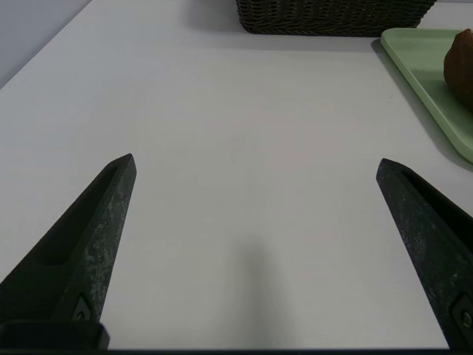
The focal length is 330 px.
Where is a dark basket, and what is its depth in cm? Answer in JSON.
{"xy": [338, 10], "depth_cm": 40.7}
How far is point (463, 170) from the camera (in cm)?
25.1
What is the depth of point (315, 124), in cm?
29.4
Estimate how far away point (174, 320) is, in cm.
17.1
